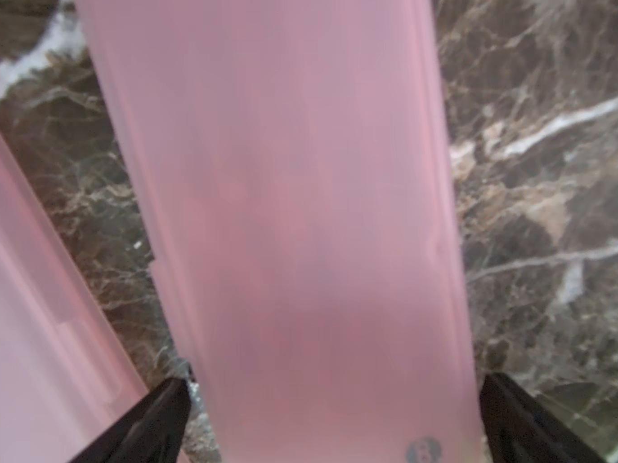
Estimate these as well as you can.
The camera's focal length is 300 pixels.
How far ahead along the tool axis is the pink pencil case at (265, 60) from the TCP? 3.2 cm forward.
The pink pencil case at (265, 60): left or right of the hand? left
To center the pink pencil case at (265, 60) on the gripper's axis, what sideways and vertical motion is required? 1.9 cm left, then 8.8 cm up.
